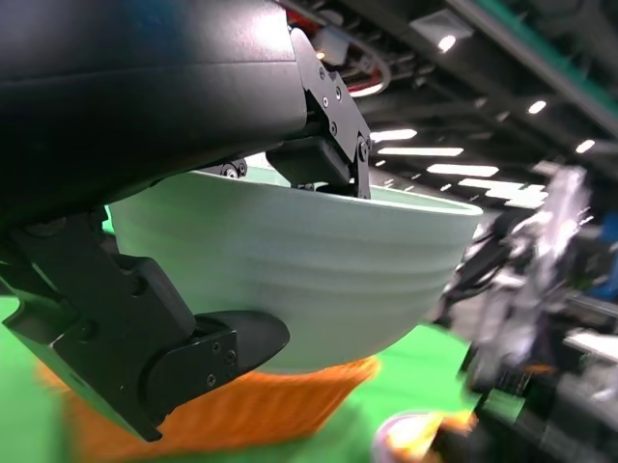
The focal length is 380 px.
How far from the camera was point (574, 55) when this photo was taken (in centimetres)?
436.1

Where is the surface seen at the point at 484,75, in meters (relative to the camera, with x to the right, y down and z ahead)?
(2.166, -2.025, 4.819)

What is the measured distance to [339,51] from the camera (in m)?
5.233

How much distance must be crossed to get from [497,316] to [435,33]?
3.291 meters

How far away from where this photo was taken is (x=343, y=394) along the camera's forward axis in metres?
0.371

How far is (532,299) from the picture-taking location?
8.463ft

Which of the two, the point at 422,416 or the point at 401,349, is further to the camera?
the point at 401,349

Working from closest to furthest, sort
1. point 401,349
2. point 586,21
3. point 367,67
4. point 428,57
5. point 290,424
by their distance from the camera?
point 290,424 < point 401,349 < point 586,21 < point 428,57 < point 367,67

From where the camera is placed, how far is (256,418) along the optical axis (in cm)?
33.8

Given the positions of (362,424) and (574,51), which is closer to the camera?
(362,424)

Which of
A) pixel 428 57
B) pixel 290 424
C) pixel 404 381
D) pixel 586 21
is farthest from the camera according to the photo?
pixel 428 57

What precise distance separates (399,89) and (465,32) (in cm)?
186.9

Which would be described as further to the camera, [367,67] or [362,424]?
[367,67]

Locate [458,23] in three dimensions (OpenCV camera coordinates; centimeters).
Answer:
(157.9, -232.6, 415.0)

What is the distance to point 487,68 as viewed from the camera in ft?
15.776

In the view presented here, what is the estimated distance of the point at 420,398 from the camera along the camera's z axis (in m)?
0.514

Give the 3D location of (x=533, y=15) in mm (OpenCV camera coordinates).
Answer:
(2300, -2296, 3941)

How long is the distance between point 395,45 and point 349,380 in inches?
222.99

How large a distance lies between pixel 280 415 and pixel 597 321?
326.4 cm

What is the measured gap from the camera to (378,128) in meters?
6.280

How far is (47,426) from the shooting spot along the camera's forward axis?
0.313m

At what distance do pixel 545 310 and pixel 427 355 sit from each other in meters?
2.393

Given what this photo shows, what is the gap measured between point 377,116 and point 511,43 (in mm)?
2477
